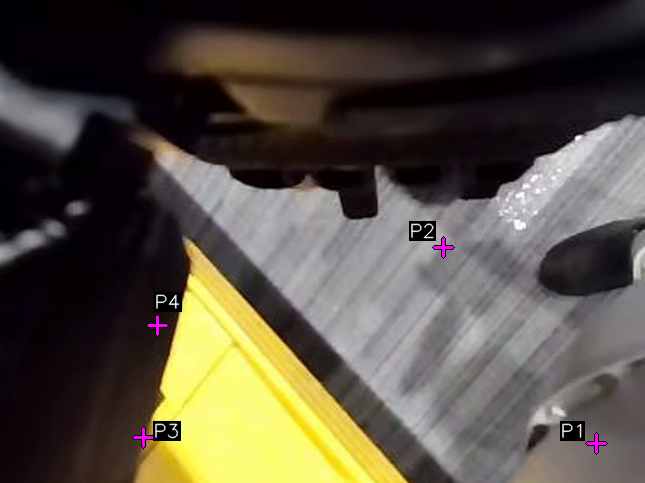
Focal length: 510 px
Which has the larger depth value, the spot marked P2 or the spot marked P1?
the spot marked P2

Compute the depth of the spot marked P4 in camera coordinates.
6.0 cm

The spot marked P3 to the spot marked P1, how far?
9.9 cm

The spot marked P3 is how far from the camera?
6.6 cm

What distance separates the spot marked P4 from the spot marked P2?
62.2 cm

